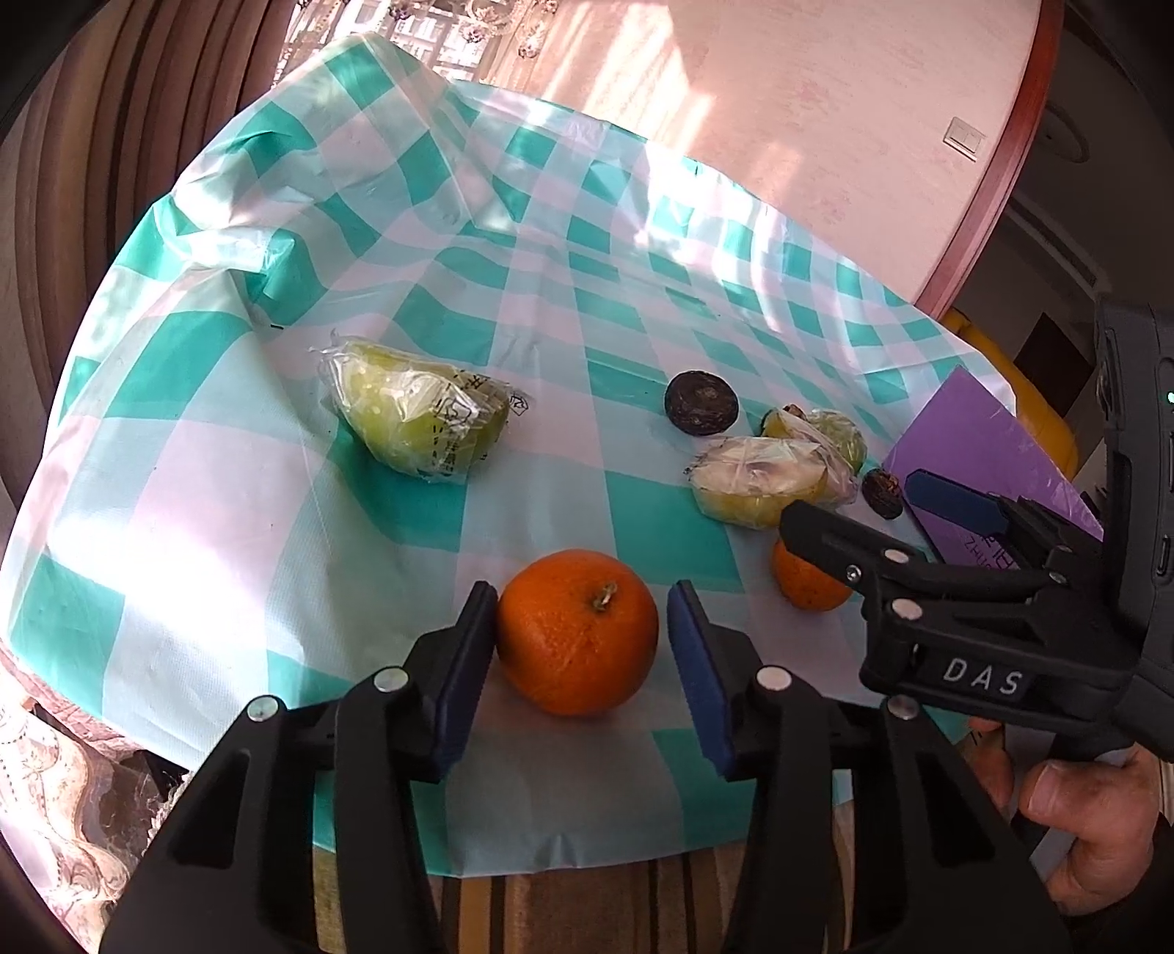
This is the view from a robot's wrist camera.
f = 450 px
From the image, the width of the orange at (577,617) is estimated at 3.9 cm.
